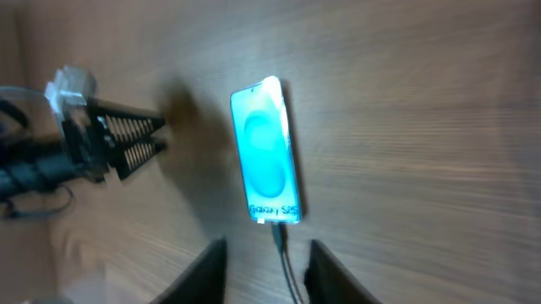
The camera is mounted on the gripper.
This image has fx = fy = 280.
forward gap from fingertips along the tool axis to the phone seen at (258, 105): 21 cm
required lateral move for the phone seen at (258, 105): left
